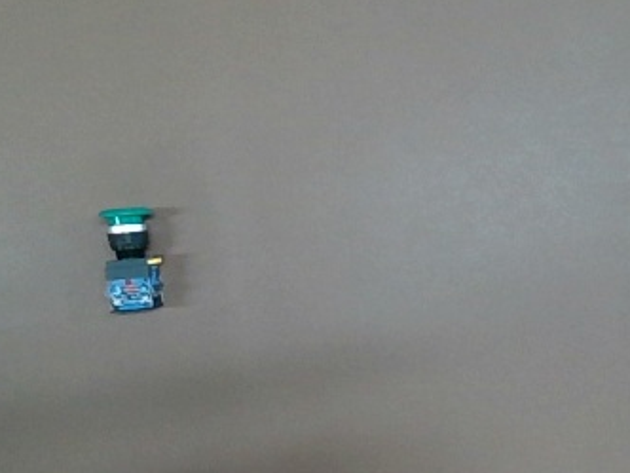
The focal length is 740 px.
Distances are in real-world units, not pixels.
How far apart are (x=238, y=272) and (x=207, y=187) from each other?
0.232 ft

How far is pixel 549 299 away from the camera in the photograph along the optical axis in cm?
56.6

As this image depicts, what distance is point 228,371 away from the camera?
23.34 inches

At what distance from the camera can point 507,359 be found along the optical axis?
56.9 centimetres

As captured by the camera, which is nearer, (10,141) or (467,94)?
(467,94)

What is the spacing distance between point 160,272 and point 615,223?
36.3cm

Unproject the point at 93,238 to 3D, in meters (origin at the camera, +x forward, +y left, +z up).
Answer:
(0.608, 0.172, -0.003)

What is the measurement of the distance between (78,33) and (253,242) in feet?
0.685

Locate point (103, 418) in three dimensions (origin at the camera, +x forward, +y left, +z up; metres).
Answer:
(0.603, 0.170, -0.148)

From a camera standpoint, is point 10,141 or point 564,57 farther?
point 10,141

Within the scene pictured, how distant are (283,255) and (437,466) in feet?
0.688

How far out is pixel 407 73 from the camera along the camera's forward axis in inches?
23.02

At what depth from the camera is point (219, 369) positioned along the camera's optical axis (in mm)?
594

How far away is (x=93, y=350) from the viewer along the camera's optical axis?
60.5 centimetres

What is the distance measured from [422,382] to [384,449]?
62 mm

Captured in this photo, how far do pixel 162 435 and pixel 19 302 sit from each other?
6.07 inches

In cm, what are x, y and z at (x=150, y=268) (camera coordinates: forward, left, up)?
(57.7, 12.3, -2.6)

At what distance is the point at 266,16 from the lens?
59.8cm

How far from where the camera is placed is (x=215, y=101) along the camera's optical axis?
1.970 ft

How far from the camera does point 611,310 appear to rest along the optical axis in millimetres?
561
